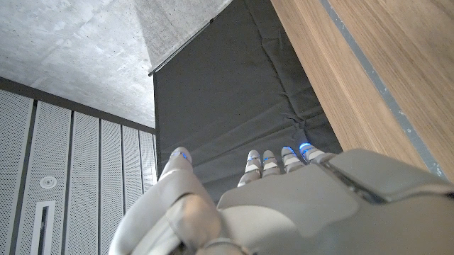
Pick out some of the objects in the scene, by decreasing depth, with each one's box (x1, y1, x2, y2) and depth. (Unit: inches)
- white round ceiling device: [40, 176, 57, 189], 38.8 in
- black fabric screen: [155, 0, 341, 201], 29.5 in
- wooden panel: [272, 0, 426, 169], 12.1 in

